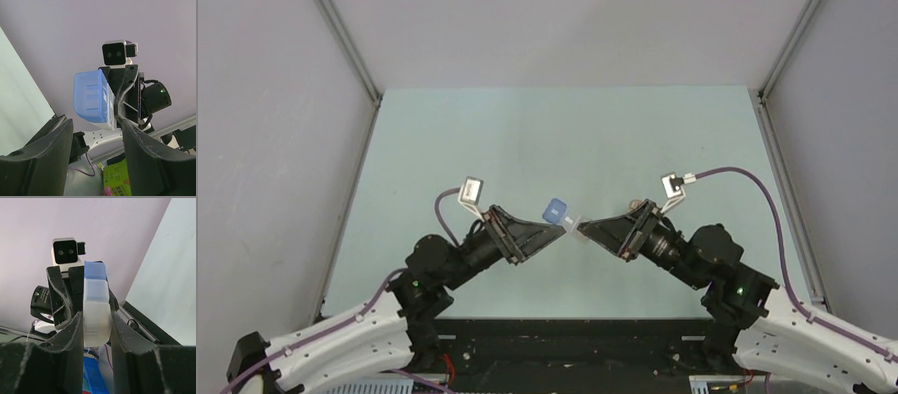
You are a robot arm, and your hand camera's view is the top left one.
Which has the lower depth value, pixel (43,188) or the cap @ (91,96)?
pixel (43,188)
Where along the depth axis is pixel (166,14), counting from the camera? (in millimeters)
672 millimeters
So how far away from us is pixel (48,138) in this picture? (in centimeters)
9.7 centimeters
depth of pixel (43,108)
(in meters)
0.685 meters
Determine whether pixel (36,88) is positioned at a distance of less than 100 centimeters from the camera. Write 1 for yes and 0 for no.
1
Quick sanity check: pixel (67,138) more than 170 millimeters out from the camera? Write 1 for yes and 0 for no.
0
